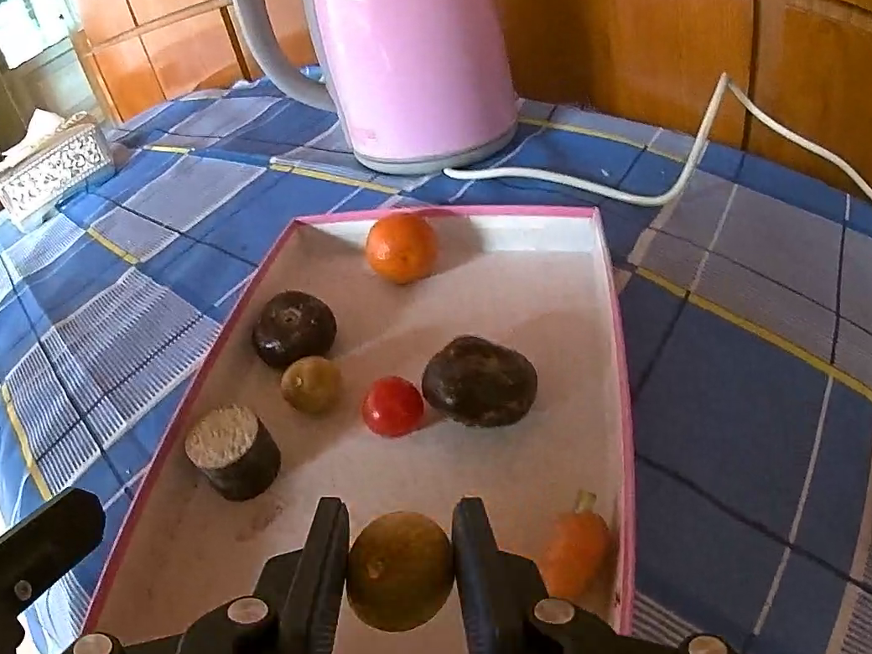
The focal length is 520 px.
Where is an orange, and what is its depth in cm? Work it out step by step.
Location: (398, 249)
Edge pixels: (365, 248), (437, 248)
Apparent size = 437 - 365 = 72 px
Physical size ≈ 3.9 cm
Depth = focal length * physical size / apparent size = 520 * 3.9 / 72 = 28.2 cm
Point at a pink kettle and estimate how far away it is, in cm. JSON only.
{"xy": [402, 22], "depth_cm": 29.4}
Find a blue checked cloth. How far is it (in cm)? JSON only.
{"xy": [794, 336], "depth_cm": 22.1}
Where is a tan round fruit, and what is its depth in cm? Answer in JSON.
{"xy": [398, 574], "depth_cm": 10.5}
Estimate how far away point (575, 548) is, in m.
0.16
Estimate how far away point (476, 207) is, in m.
0.28
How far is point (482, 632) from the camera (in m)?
0.08
